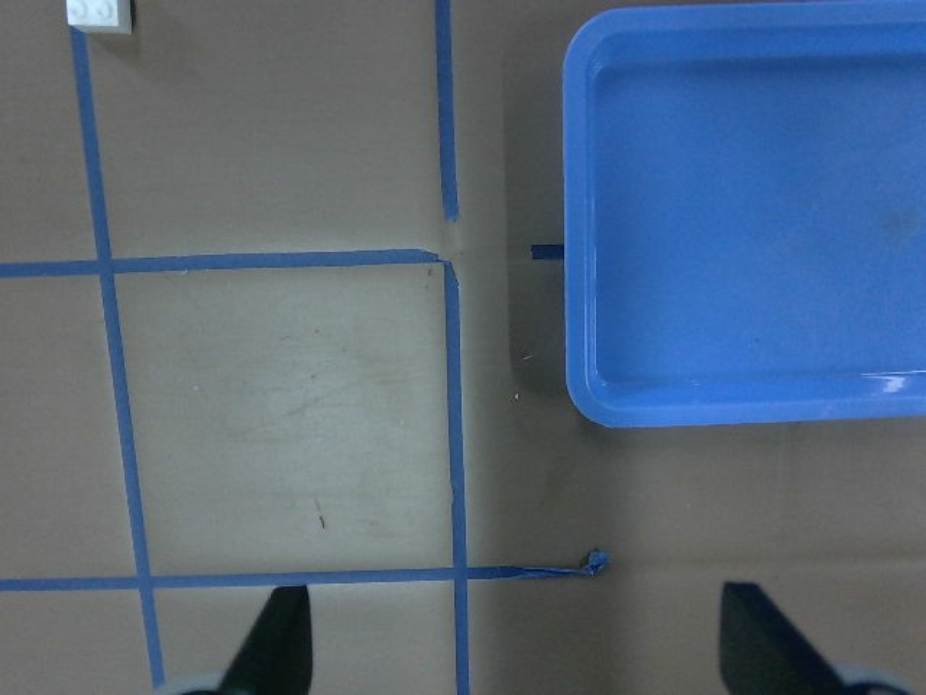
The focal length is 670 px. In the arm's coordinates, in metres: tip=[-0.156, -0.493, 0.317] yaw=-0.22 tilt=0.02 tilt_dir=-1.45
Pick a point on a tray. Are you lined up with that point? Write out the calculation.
Tray: pixel (744, 144)
Going straight down, the gripper lands at: (483, 369)
Offset right in the picture: about 0.177 m
Offset up in the picture: about 0.150 m
Picture right, in the arm's axes = (cos(yaw), sin(yaw)) = (cos(-0.22), sin(-0.22)) = (0.976, -0.218)
Picture up, in the arm's axes = (-sin(yaw), cos(yaw)) = (0.218, 0.976)
Move = offset right * picture right + offset up * picture up = 0.177 * (0.976, -0.218) + 0.150 * (0.218, 0.976) = (0.205, 0.108) m
New position = tip + move = (-0.156, -0.493) + (0.205, 0.108) = (0.049, -0.385) m
Distance to move = sqrt(0.205^2 + 0.108^2) = 0.232 m
Lined up (within 0.02 m)? 0.232 >= 0.02, so no
